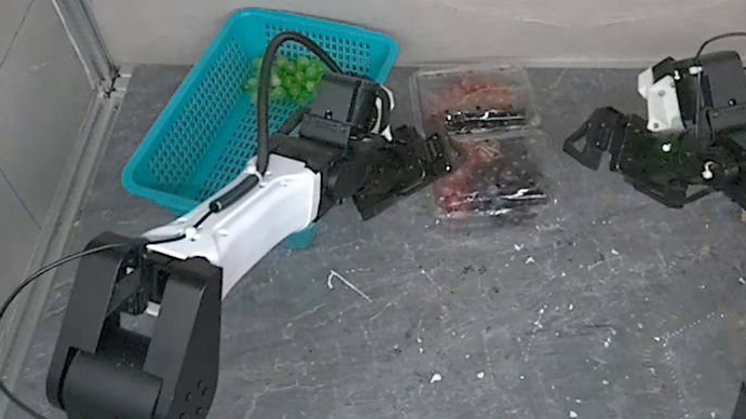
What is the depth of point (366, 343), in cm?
94.1
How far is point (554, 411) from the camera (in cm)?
89.1
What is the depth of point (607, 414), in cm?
89.1
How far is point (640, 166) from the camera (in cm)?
82.0
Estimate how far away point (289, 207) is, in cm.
65.1
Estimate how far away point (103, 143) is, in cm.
116.2
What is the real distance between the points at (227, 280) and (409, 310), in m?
0.475
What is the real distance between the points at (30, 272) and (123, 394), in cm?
66.2
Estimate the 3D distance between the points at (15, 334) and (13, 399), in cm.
58.4
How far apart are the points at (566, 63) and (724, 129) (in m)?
0.547
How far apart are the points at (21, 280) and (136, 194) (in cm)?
23.8
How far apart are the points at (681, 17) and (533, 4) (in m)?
0.225
